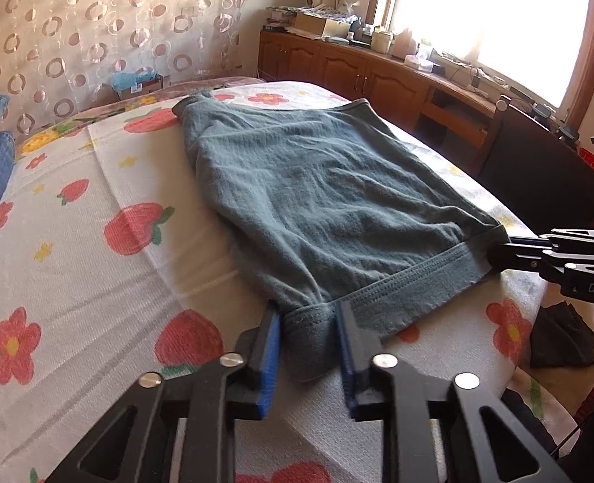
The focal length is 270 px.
Query: closer one? pixel [353, 70] / pixel [379, 375]
Result: pixel [379, 375]
Query: which is nearer, the dark chair seen at [535, 178] or pixel [241, 18]
Result: the dark chair seen at [535, 178]
Query: I'd like the distance from the camera to pixel [97, 278]. In inches, please. A rough figure will do.
Result: 5 in
Query: Pick the farther one: pixel [346, 278] or pixel [148, 391].
Result: pixel [346, 278]
Query: So how far away from us is pixel [84, 260] in this picture in inches? A rough figure will do.
Result: 5 in
